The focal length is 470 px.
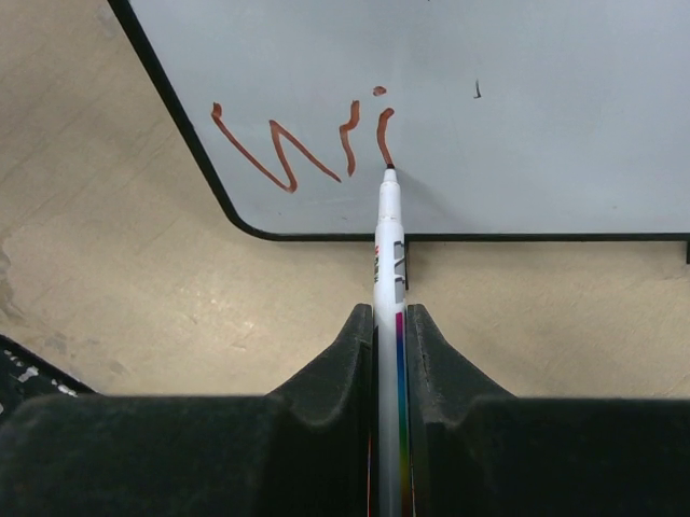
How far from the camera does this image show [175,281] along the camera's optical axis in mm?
264

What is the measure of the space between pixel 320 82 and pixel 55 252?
0.647ft

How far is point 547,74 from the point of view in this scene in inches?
5.52

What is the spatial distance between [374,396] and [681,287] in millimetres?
207

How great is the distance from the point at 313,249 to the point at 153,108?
114 millimetres

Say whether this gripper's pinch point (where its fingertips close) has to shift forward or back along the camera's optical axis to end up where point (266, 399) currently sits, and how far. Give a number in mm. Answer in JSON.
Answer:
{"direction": "back", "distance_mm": 110}

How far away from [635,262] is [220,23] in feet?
0.72

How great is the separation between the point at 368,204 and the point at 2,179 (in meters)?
0.21

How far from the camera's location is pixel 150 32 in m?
0.15

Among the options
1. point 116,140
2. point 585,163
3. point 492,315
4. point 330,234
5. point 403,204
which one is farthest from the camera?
point 116,140

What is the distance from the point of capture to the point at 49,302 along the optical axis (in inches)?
10.76

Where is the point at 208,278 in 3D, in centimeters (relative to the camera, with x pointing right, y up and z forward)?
(-7.3, -1.1, 26.2)

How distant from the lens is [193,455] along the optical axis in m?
0.03

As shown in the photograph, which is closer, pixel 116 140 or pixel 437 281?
pixel 437 281

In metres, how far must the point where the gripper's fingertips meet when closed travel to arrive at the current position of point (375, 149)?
0.06

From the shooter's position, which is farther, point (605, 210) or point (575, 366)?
point (575, 366)

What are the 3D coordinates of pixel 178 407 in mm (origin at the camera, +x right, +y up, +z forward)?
(-12, -11, 35)

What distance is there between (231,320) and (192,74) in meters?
0.14

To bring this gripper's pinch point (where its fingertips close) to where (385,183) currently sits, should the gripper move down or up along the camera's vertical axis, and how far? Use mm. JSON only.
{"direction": "up", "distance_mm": 46}

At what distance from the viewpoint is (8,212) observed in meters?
0.28

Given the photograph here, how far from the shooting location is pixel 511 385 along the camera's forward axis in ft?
0.79

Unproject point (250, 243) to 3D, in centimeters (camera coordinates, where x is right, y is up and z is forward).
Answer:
(-5.0, 0.8, 25.8)

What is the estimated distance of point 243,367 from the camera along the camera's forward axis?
0.26m

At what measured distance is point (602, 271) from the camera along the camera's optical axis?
9.19 inches

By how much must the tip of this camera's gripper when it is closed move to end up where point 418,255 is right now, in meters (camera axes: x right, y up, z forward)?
(0.024, 0.019, 0.097)

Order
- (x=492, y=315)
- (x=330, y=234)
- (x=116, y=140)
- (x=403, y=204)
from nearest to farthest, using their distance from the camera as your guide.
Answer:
(x=403, y=204), (x=330, y=234), (x=492, y=315), (x=116, y=140)

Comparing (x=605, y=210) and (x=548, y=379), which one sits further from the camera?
(x=548, y=379)
